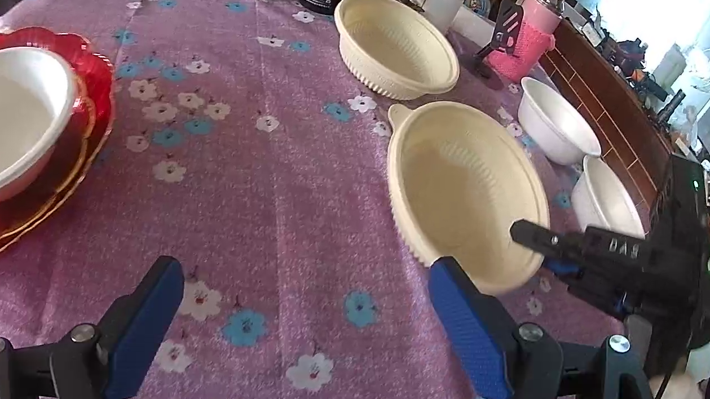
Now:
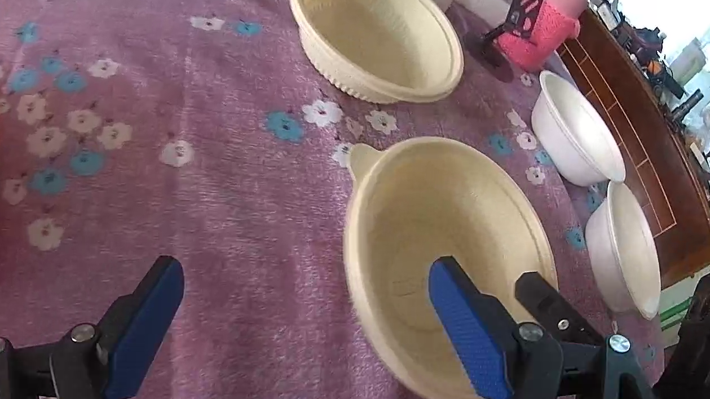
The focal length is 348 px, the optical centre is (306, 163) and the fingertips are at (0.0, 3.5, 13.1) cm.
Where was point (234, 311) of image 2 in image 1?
[320, 221]
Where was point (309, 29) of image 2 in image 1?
[351, 41]
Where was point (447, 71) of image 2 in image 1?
[447, 74]
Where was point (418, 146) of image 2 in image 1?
[435, 108]
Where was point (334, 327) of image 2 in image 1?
[388, 236]
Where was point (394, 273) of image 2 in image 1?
[426, 202]
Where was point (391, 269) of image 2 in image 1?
[422, 202]
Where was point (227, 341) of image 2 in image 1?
[318, 240]
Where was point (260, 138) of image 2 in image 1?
[322, 117]
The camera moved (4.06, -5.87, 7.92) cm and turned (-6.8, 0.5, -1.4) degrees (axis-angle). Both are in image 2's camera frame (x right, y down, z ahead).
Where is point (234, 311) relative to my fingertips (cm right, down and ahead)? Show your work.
Same point in image 1: (320, 221)
Lens distortion: too large to triangulate
Estimated depth ~ 15.2 cm
Right of the camera ~ -3.5 cm
Down from the camera ~ 7.0 cm
Offset = (right, down, depth) - fingertips = (-3.5, 7.0, 15.2) - (0.0, 3.5, 13.1) = (-3.5, 3.5, 2.1) cm
Is that point where the fingertips would close? no
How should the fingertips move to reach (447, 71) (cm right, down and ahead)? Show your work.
Same point in image 1: (447, 74)
Lens distortion: too large to triangulate
Estimated depth ~ 25.2 cm
Right of the camera ~ 11.1 cm
Down from the camera ~ -7.3 cm
Offset = (right, down, depth) - fingertips = (11.1, -7.3, 25.2) - (0.0, 3.5, 13.1) = (11.1, -10.8, 12.1) cm
Is that point where the fingertips would close? no
